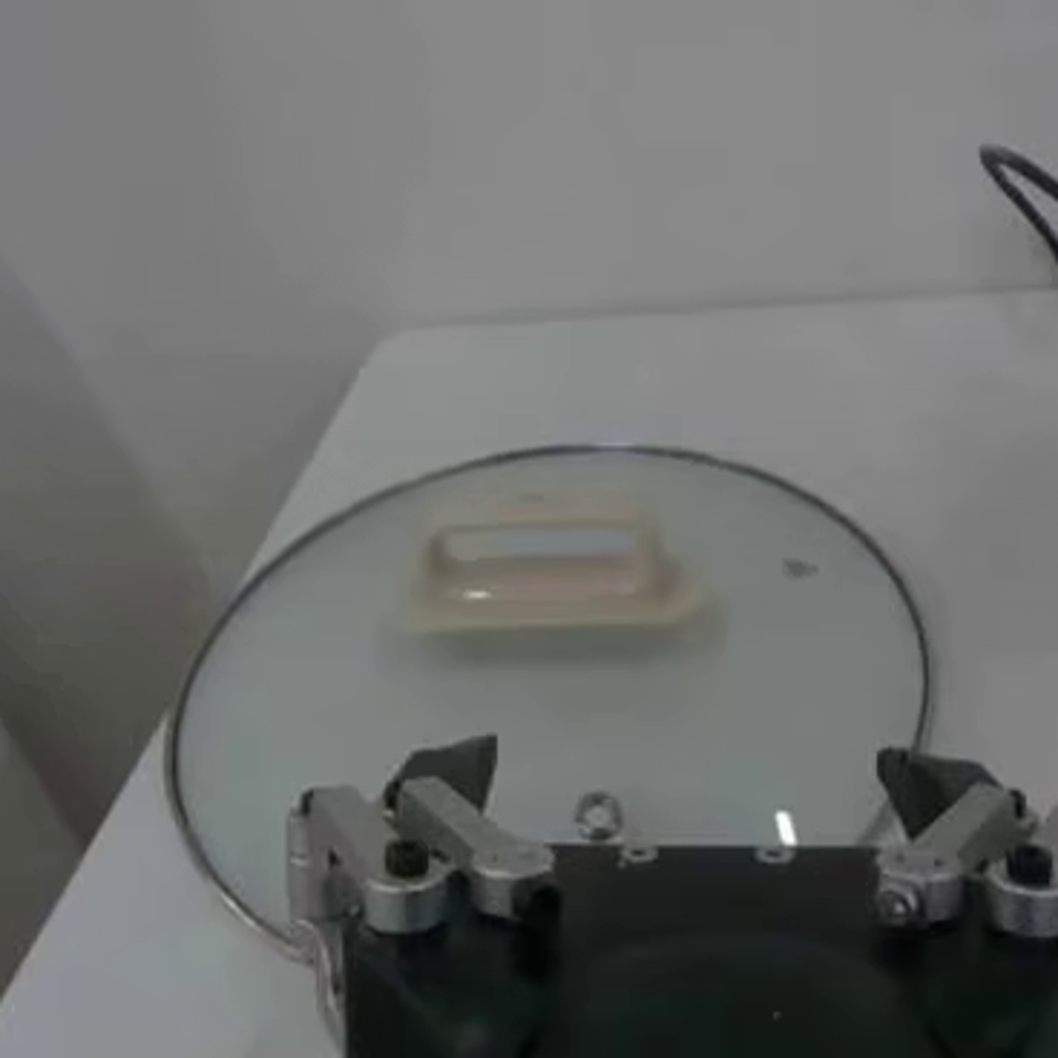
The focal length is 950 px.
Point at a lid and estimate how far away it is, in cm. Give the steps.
Position in the image: (582, 674)
Endpoints: (172, 740), (915, 604)
Span in the image = √((915 − 172)² + (740 − 604)²) = 755 px
Actual span ≈ 28.0 cm
Depth = focal length × actual span ÷ span in the image = 950 × 28.0 ÷ 755 = 35.2 cm
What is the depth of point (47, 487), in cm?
70.8
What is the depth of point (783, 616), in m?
0.365
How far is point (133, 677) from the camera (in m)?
0.818
